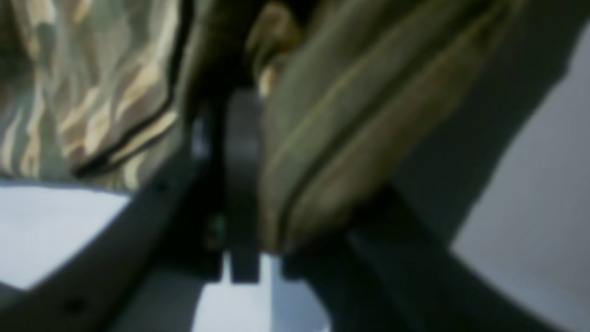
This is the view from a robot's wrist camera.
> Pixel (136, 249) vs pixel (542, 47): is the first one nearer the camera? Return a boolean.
True
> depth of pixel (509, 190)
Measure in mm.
118 mm.
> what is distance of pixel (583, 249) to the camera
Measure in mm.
111 mm.
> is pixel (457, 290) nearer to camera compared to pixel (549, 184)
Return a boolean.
True
